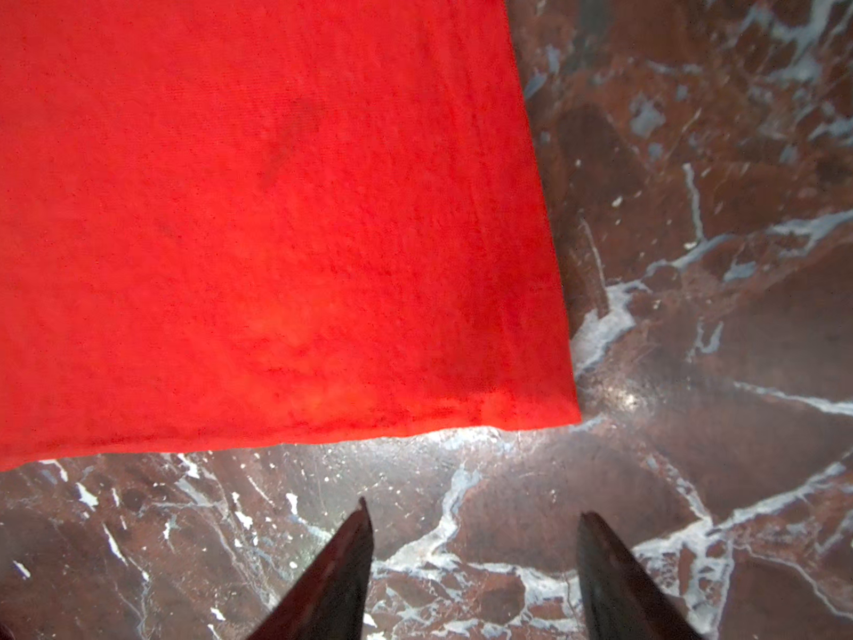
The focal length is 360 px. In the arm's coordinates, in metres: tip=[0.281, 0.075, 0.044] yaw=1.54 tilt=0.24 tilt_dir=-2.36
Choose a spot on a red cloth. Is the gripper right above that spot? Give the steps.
Red cloth: pixel (264, 252)
Going straight down, the gripper lands at: (485, 438)
Offset right in the image ≈ -0.074 m
Offset up in the image ≈ 0.061 m
Image right, in the arm's axes = (cos(yaw), sin(yaw)) = (cos(1.54), sin(1.54)) = (0.031, 1.000)
Image up, in the arm's axes = (-sin(yaw), cos(yaw)) = (-1.000, 0.031)
Move = offset right · image right + offset up · image up = -0.074 · (0.031, 1.000) + 0.061 · (-1.000, 0.031) = (-0.063, -0.072) m
Target = tip + move = (0.281, 0.075) + (-0.063, -0.072) = (0.218, 0.003) m
Length of the move = √((-0.063)² + (-0.072)²) = 0.096 m
Lined up (within 0.02 m)? 0.096 ≥ 0.02, so no
